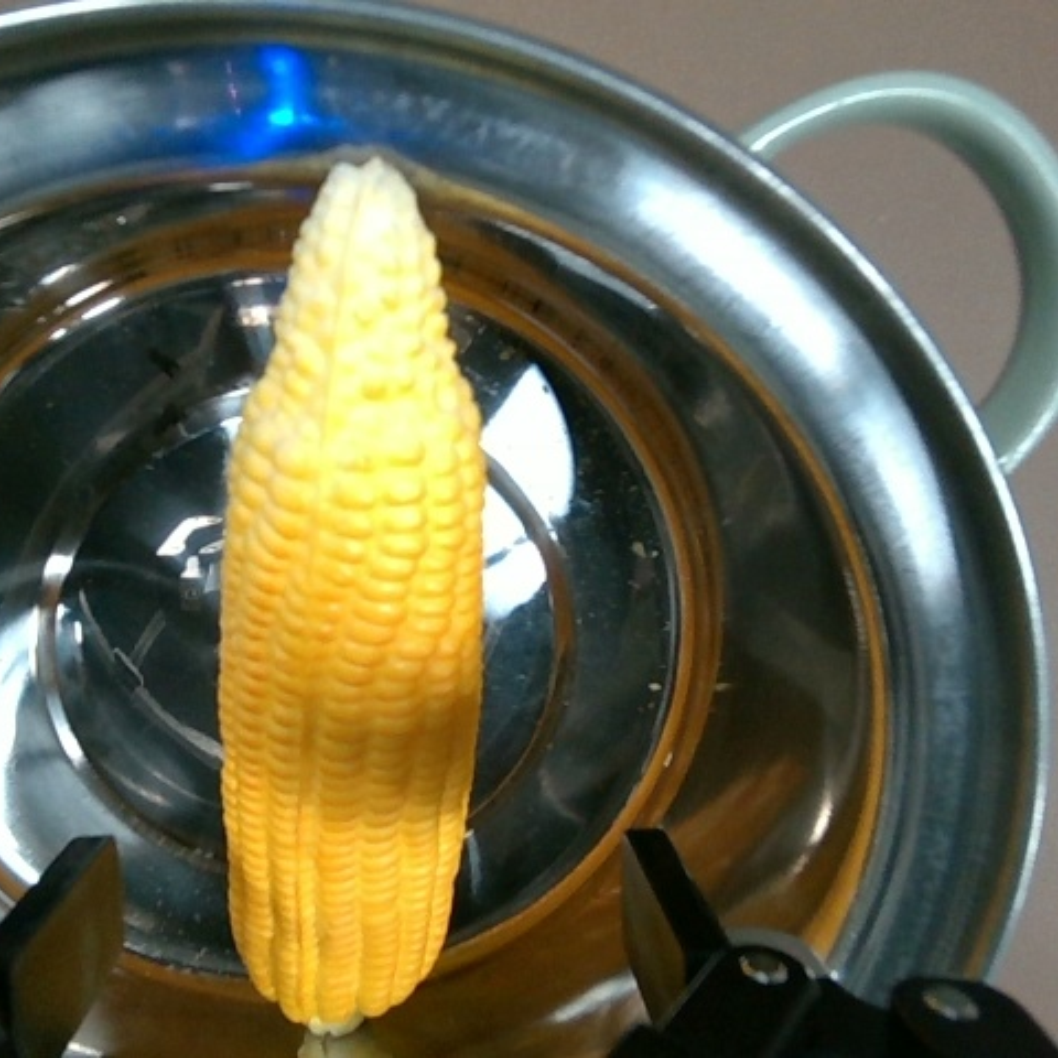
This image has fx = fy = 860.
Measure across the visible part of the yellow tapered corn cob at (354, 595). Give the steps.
Actual size ≈ 4.3 cm
Edge pixels: (224, 594), (482, 597)
Size in pixels = √((482 − 224)² + (597 − 594)²) = 258 px
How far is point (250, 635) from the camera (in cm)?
14.4
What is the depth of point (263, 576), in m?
0.136
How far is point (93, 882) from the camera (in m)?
0.137
